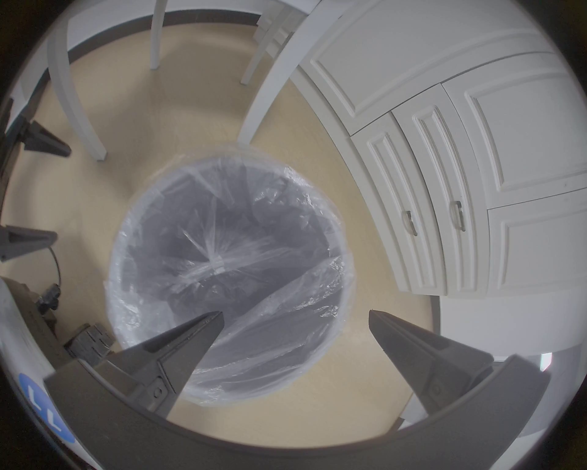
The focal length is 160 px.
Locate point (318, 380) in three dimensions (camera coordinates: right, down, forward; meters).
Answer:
(0.083, 0.489, 0.414)

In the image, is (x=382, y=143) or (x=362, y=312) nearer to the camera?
(x=382, y=143)

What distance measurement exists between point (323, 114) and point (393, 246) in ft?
2.15

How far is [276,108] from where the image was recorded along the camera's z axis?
1.534ft

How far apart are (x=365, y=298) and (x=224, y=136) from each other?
0.73 m

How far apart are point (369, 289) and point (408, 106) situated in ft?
2.19

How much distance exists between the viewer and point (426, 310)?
106.3 centimetres

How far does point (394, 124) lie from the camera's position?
1.283 ft

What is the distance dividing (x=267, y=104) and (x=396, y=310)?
1.00m

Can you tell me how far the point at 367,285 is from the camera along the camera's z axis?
59.5 centimetres

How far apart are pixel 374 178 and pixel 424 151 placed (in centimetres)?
21.4

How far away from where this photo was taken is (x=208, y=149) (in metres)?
0.34

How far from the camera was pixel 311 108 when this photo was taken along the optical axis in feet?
1.86

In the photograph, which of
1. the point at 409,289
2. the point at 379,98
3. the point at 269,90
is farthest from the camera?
the point at 409,289

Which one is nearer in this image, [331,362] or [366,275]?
[331,362]

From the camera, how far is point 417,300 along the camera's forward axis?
3.035 feet

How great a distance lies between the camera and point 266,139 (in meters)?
0.43

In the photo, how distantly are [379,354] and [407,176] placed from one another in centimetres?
81.7

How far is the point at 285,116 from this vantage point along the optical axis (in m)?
0.48

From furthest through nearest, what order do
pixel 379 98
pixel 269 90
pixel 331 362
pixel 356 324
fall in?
1. pixel 356 324
2. pixel 331 362
3. pixel 379 98
4. pixel 269 90

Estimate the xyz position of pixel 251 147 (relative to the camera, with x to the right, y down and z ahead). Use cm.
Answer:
(-11.7, -24.8, 40.2)

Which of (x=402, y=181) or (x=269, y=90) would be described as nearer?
(x=269, y=90)

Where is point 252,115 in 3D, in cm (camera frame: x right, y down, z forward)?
(-6.3, -18.4, 20.4)
